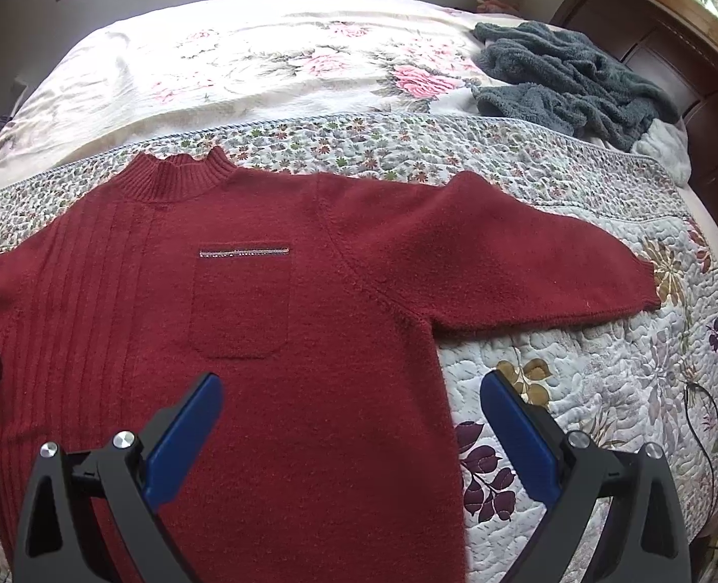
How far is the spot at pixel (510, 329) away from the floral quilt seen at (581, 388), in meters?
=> 0.101 m
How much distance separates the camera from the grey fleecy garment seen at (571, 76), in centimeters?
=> 47.6 cm
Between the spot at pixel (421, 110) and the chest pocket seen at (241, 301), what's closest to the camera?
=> The chest pocket seen at (241, 301)
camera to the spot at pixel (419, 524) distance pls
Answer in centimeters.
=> 17.5 cm
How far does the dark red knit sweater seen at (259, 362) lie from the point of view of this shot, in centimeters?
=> 22.7 cm
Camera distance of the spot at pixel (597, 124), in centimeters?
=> 44.0 cm
